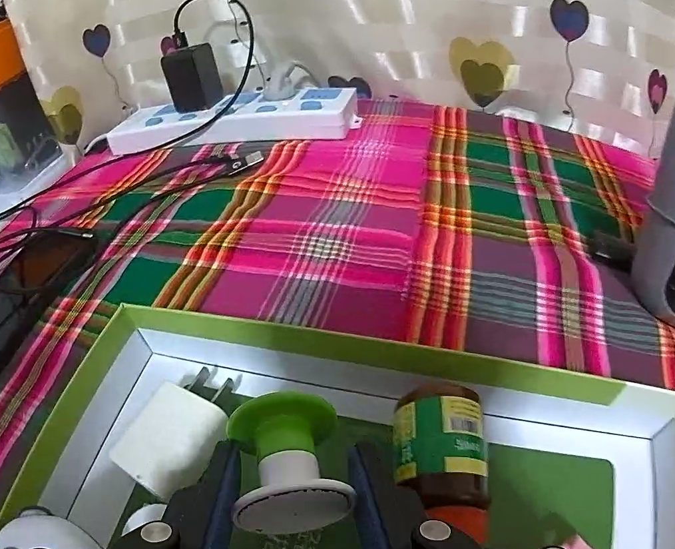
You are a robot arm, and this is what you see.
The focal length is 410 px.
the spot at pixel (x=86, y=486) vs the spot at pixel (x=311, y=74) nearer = The spot at pixel (x=86, y=486)
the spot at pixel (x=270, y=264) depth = 21.9 centimeters
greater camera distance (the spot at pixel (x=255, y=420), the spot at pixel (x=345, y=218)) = The spot at pixel (x=345, y=218)
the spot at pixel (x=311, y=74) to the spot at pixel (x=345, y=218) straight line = 24.4 centimeters
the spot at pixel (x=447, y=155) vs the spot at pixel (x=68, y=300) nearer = The spot at pixel (x=68, y=300)
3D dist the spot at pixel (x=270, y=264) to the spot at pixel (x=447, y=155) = 17.5 centimeters
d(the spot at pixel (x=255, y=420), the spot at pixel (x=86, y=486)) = 9.4 centimeters
